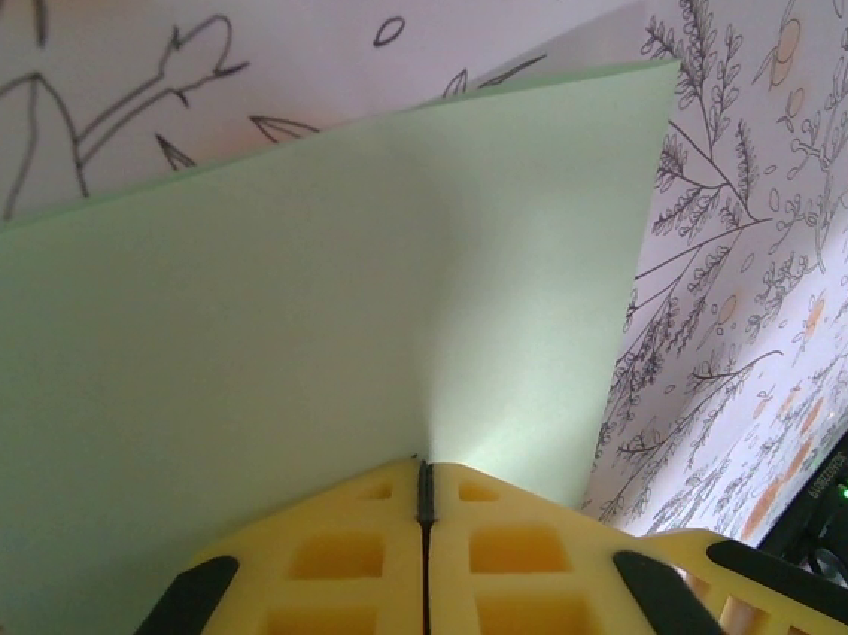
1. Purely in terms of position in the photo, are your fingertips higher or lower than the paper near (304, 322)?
Lower
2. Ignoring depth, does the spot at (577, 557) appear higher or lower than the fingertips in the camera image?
Lower
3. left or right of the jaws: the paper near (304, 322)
Left
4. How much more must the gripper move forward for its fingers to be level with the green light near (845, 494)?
21 cm
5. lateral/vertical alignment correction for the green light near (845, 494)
Right by 28 cm and down by 22 cm
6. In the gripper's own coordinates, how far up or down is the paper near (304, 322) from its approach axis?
Up by 4 cm
